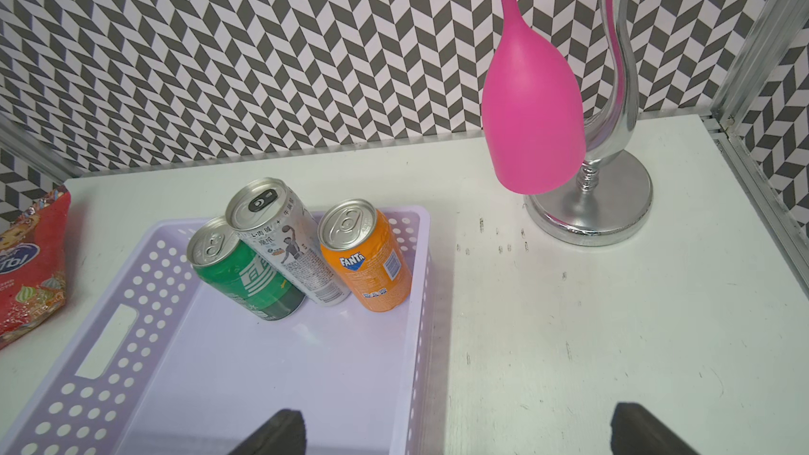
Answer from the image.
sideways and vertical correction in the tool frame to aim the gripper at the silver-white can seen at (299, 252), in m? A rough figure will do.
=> You'd move 0.13 metres to the left and 0.06 metres down.
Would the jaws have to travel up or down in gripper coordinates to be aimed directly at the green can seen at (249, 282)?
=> In the gripper frame, the vertical direction toward the green can seen at (249, 282) is down.
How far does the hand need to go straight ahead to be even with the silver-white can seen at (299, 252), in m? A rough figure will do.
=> Approx. 0.19 metres.
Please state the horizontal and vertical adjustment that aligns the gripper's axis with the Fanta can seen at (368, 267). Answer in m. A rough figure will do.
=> The alignment correction needed for the Fanta can seen at (368, 267) in the end effector's frame is 0.07 metres to the left and 0.07 metres down.
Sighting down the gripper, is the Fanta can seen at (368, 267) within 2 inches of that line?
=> no
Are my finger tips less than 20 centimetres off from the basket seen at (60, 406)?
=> no
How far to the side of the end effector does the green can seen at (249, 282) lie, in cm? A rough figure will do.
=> Roughly 19 centimetres to the left.
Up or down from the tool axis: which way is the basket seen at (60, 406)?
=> In gripper coordinates, pointing straight at the basket seen at (60, 406) requires the gripper to move down.
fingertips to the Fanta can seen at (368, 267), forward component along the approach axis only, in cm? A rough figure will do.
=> That'd be 18 centimetres.
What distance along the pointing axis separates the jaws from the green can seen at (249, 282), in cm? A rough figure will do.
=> 20 centimetres forward.
